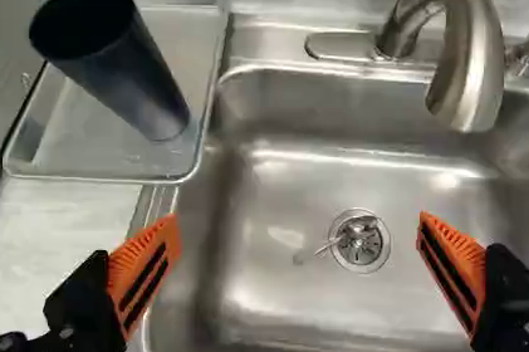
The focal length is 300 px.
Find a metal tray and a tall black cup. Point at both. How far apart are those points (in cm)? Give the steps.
Metal tray: pixel (67, 136), depth ≈ 39.0 cm
Tall black cup: pixel (89, 32), depth ≈ 29.0 cm
Difference across the image ≈ 13.8 cm
Depth difference = 39.0 - 29.0 = 10.0 cm
Straight-line distance = sqrt(difference across the image^2 + depth difference^2) = sqrt(13.8^2 + 10.0^2) = 17.0 cm
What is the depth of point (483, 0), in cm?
21.7
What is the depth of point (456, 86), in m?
0.209
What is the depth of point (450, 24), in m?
0.217
